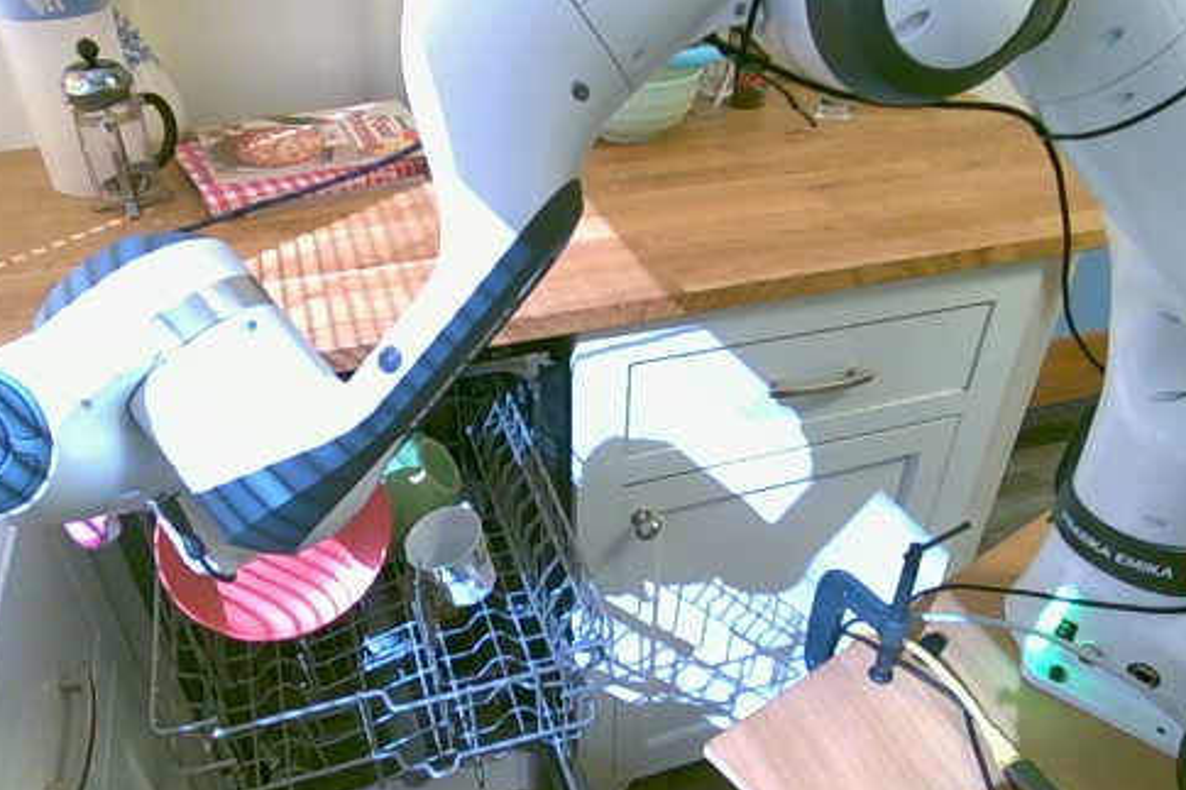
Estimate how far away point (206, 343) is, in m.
0.473
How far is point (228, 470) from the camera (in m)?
0.473
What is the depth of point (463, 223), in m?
0.441
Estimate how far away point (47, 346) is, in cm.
44.8
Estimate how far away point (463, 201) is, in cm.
43.8
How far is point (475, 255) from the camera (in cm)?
44.6
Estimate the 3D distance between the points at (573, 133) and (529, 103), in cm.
2.7
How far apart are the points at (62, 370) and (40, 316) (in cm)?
5.7
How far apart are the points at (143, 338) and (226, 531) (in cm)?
10.2
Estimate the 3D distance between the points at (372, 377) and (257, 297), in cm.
8.7
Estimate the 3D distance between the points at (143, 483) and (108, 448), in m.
0.072
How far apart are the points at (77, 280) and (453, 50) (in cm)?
22.4
